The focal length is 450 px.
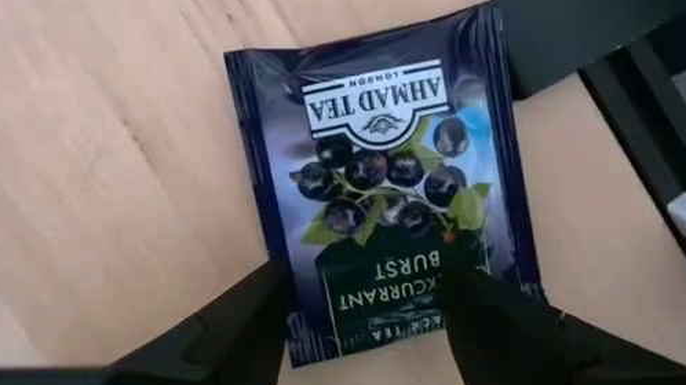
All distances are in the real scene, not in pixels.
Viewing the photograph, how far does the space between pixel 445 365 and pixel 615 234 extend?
56mm

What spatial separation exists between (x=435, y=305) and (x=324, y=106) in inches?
2.15

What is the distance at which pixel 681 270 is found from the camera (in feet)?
0.398

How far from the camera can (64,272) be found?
0.103 metres

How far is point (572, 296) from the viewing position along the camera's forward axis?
118 mm

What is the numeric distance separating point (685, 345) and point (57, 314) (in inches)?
6.39

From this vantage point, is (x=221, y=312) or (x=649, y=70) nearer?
(x=221, y=312)

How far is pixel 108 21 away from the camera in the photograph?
0.103 m

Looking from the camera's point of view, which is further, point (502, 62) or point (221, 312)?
point (502, 62)

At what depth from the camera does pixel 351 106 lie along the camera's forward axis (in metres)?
0.101

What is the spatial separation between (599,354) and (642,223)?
0.075 m

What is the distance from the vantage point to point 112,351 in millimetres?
104

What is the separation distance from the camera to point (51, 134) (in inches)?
4.02

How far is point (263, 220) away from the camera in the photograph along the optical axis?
0.104 meters

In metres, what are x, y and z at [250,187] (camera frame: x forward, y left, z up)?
(0.108, 0.023, 0.001)

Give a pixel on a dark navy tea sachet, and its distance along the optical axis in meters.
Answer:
[385, 189], 0.105 meters

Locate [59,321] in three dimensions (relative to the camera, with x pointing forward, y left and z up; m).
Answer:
(0.103, 0.068, -0.031)
